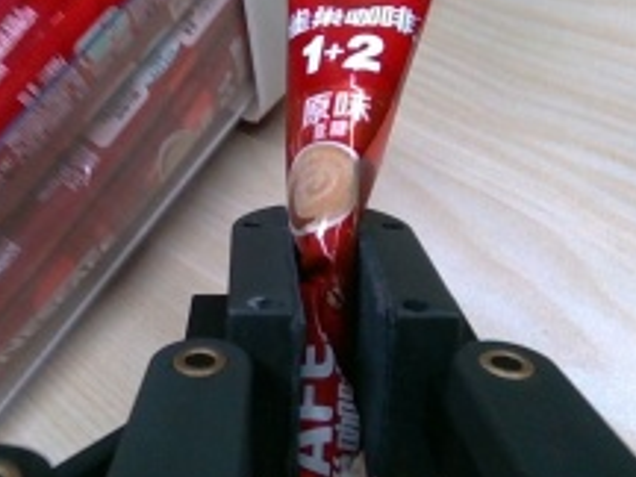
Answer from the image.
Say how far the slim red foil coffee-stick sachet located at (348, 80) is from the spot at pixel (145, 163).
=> 0.075 metres
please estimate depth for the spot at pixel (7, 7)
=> 0.122 metres
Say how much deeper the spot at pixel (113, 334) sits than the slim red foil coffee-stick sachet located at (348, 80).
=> 0.079 metres
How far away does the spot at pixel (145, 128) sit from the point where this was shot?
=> 0.142 metres
